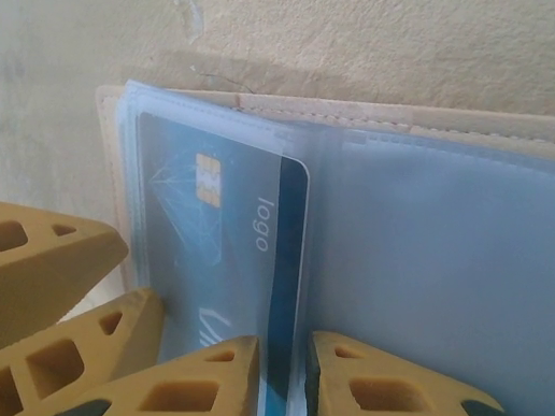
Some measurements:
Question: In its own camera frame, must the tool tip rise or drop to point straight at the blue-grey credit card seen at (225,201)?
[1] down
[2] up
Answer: 2

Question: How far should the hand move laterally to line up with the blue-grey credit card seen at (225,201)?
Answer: Left: 1.6 centimeters.

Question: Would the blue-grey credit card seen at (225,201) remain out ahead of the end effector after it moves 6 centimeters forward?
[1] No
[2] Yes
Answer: 1

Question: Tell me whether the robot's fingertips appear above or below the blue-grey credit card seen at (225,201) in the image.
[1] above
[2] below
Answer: 2

